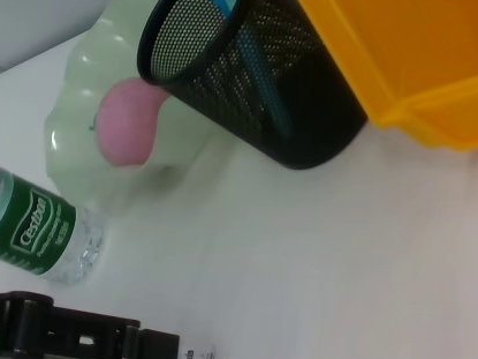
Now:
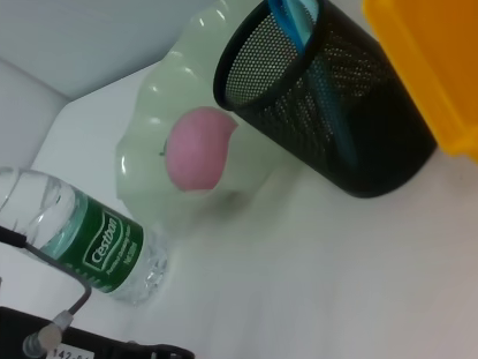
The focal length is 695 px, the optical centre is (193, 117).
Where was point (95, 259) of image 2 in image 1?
[23, 241]
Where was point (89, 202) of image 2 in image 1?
[15, 182]
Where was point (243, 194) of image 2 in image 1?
[177, 168]
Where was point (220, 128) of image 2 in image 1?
[150, 100]
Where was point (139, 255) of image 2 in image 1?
[72, 235]
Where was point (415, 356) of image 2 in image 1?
[349, 333]
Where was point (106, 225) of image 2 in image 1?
[35, 205]
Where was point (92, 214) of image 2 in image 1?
[19, 194]
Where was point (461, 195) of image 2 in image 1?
[394, 165]
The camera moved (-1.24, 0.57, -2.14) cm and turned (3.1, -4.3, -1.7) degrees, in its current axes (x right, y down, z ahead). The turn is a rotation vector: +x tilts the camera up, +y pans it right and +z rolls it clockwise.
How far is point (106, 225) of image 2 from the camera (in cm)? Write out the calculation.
Match in image 1: (35, 205)
Lens distortion: small
Without the rotation = (35, 205) rotated by (-3.1, 4.3, 1.7) degrees = (85, 238)
Shift in x = 85 - 106 = -21 px
Pixels from centre = 85 - 193 = -108 px
Depth = (focal length · move right - pixels from centre · move ahead) / shift = (695 · (-1.24) - (-108) · (-2.14)) / (-21) = (-861.8 - 231.12) / (-21) = -1092.92 / (-21) = 52.0 cm
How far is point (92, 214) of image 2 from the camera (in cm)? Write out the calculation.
Match in image 1: (19, 194)
Lens distortion: small
Without the rotation = (19, 194) rotated by (-3.1, 4.3, 1.7) degrees = (70, 226)
Shift in x = 70 - 92 = -22 px
Pixels from centre = 70 - 193 = -123 px
Depth = (focal length · move right - pixels from centre · move ahead) / shift = (695 · (-1.24) - (-123) · (-2.14)) / (-22) = (-861.8 - 263.22) / (-22) = -1125.02 / (-22) = 51.1 cm
